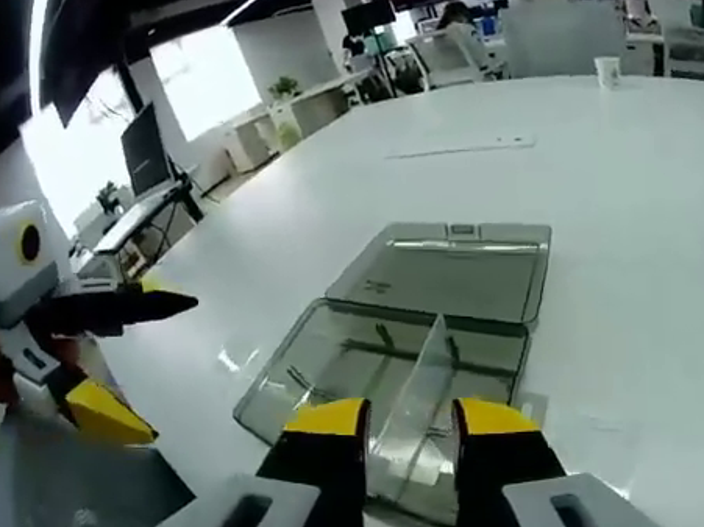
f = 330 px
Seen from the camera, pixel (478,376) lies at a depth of 198 mm.
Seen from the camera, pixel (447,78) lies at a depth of 1909 mm.
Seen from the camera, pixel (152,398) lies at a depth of 316 mm.
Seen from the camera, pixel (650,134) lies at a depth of 326 mm.
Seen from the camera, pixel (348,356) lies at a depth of 261 mm.
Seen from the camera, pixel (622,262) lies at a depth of 206 mm.
